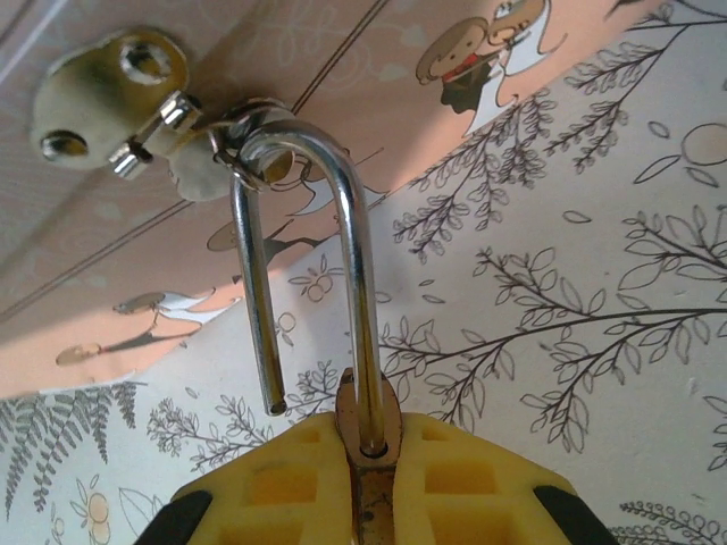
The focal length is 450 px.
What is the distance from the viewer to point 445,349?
10.8 centimetres

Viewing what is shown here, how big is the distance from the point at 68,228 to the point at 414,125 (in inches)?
2.64

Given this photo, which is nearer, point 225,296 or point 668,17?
point 668,17

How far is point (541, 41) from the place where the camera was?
9.2 centimetres

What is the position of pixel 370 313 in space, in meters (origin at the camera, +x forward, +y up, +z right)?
(0.070, -0.007, 0.001)

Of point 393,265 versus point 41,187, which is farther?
point 393,265

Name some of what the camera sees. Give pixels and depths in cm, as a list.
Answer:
- padlock (366, 419): 7.5 cm

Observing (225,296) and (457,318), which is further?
(225,296)

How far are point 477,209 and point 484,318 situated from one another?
0.026 meters

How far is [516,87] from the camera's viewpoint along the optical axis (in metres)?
0.101

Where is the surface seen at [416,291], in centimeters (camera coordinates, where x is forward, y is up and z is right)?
(11.3, -0.5, 1.3)

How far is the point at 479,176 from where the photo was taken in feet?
0.356

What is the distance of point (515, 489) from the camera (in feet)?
0.214

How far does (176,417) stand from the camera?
0.145 metres

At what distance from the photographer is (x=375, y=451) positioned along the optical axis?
0.249ft

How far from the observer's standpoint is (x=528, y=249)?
102mm

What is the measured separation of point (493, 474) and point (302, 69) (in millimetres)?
69

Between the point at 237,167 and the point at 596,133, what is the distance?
7.9 cm
